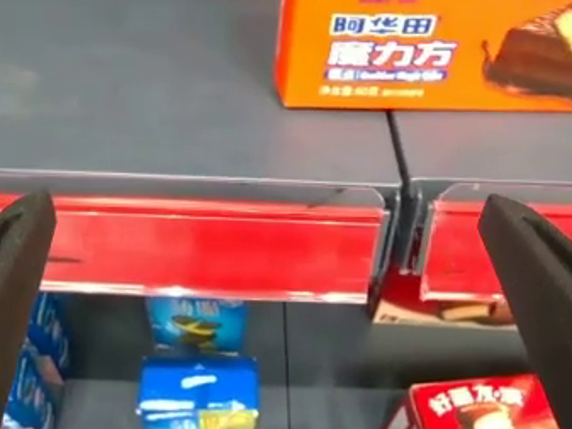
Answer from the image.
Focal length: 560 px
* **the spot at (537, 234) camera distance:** 11.0 centimetres
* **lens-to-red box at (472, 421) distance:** 47.9 centimetres
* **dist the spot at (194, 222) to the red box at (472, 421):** 37.4 centimetres
